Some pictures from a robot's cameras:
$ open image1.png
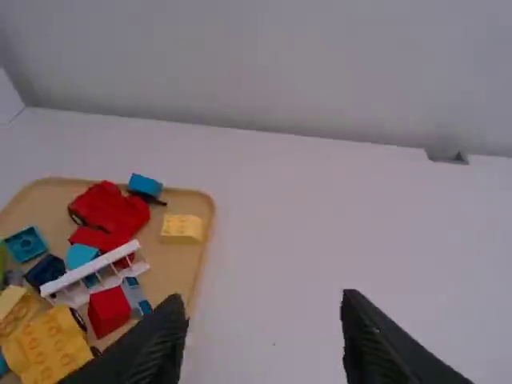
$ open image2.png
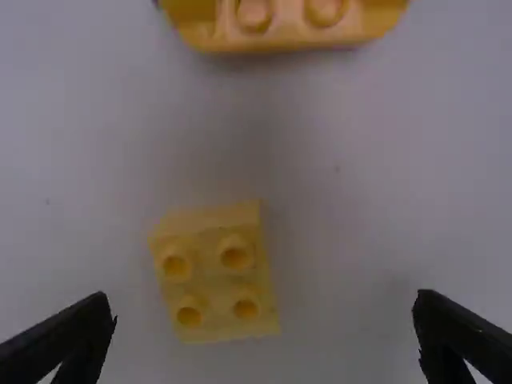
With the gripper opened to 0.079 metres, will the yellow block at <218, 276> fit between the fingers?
Yes
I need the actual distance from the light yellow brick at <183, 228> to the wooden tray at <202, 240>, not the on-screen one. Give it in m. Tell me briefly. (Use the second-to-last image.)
About 0.029 metres.
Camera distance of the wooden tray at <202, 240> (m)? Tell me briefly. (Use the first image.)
Around 0.385 metres.
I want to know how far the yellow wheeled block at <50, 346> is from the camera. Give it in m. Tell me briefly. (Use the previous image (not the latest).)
Estimated at 0.276 metres.
